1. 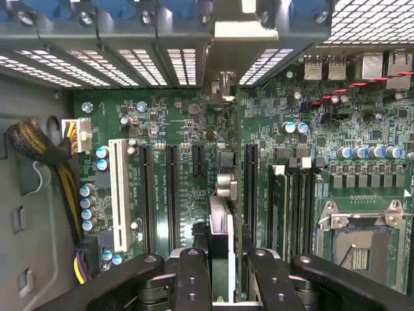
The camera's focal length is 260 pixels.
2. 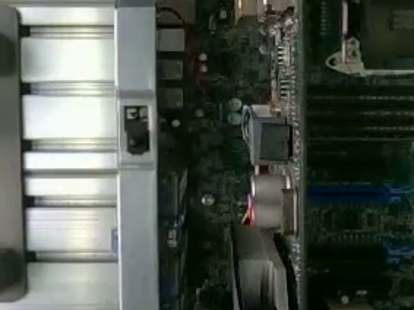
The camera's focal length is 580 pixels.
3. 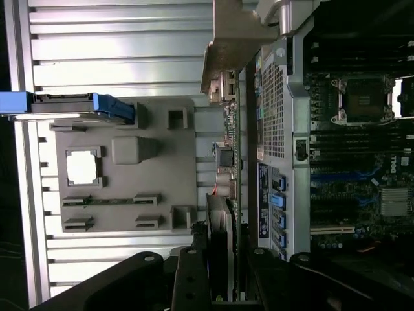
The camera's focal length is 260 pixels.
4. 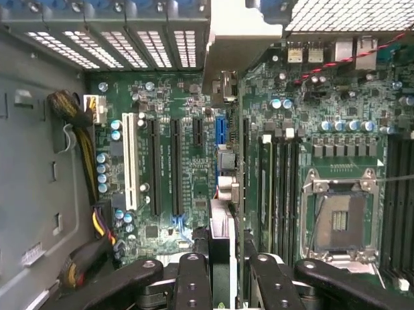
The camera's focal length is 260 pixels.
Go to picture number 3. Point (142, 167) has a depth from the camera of 40.3 centimetres.
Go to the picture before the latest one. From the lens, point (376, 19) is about 32.5 centimetres away.
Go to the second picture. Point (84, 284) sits 41.6 centimetres from the camera.
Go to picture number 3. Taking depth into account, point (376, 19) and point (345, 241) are 31.9 centimetres apart.
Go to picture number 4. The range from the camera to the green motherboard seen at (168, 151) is 24.5 centimetres.
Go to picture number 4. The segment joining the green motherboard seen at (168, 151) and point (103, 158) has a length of 5.8 centimetres.
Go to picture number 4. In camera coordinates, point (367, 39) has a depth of 21.1 centimetres.
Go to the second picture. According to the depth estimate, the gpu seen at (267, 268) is 12.9 centimetres from the camera.
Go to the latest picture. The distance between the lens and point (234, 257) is 11.8 centimetres.
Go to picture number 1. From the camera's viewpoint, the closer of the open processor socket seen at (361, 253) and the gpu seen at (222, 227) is the gpu.
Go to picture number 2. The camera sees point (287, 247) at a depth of 13.3 centimetres.
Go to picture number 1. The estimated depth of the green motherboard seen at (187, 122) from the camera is 19.9 centimetres.
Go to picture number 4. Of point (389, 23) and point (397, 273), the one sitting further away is point (397, 273).
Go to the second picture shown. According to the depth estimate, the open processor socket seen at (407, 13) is 37.4 centimetres from the camera.
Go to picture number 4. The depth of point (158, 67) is 22.7 centimetres.
